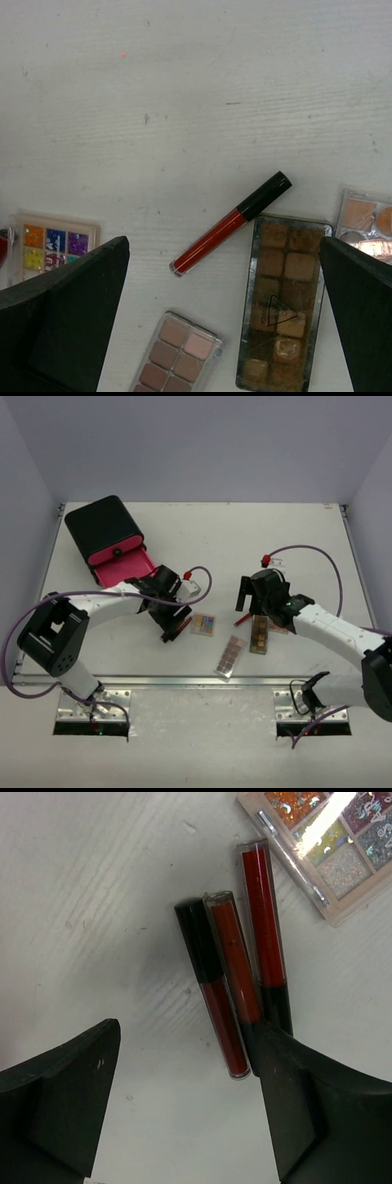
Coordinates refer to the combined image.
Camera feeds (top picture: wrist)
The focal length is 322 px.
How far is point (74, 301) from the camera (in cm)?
9.7
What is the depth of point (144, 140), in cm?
23.1
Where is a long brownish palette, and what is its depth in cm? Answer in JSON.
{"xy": [281, 302], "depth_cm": 22.3}
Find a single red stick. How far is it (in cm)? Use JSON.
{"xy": [230, 222], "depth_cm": 21.8}
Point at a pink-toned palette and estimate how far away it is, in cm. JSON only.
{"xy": [177, 355], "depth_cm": 24.2}
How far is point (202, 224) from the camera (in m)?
0.231
